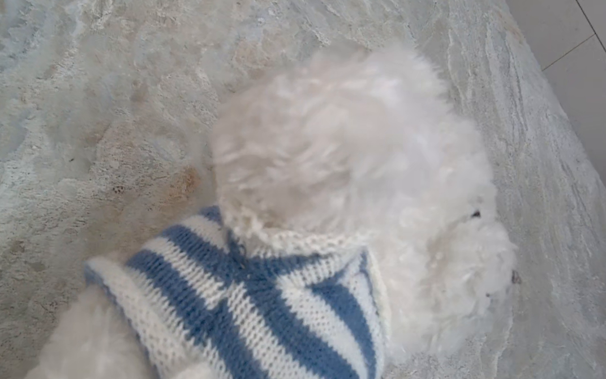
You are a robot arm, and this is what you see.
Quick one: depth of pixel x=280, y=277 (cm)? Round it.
10cm, roughly.
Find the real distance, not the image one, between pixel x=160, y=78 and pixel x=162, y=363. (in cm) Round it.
Just about 21cm.
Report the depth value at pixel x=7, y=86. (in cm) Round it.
Its depth is about 20cm.
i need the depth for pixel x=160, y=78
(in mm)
255mm, roughly.
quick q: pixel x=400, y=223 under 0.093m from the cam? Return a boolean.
False
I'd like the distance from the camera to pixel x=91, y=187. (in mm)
Its depth is about 198mm.
